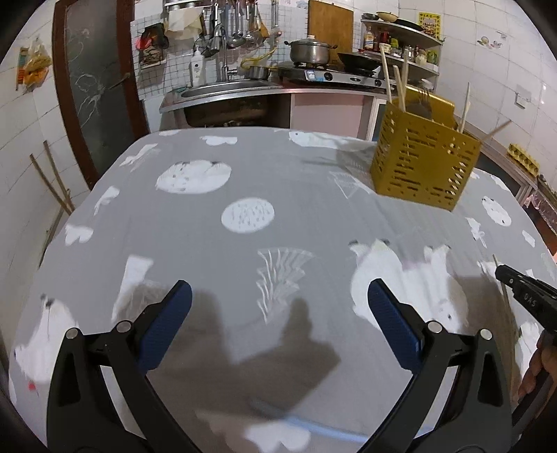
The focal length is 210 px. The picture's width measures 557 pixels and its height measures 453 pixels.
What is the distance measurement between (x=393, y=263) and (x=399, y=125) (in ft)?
0.550

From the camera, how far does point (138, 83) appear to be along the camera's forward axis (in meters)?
0.942

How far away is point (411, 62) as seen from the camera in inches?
44.47

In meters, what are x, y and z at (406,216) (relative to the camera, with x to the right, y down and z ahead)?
(0.176, -0.008, 0.259)

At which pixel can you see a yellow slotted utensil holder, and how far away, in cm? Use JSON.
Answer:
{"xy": [424, 164], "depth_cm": 24.1}

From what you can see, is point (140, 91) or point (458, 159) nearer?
point (458, 159)

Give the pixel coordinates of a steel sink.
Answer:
[223, 89]

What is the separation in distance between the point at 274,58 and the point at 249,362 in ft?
5.379

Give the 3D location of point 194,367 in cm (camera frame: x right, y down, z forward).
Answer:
(-6.5, 11.2, 12.8)

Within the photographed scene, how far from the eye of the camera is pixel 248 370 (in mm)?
131

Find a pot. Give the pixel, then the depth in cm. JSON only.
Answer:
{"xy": [309, 51], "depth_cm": 93.4}

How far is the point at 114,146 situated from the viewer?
3.801 ft

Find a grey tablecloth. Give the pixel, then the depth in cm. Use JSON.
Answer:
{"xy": [285, 195], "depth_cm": 27.8}

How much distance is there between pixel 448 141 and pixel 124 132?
1.691m

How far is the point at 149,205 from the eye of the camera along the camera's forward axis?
25.5 centimetres

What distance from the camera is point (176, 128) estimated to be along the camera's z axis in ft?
2.655

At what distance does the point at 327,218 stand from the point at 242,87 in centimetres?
97.6

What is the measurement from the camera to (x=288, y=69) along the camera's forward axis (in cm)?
105.1

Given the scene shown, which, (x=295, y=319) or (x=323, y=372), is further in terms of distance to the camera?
(x=295, y=319)

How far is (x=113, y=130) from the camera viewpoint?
1.080 m
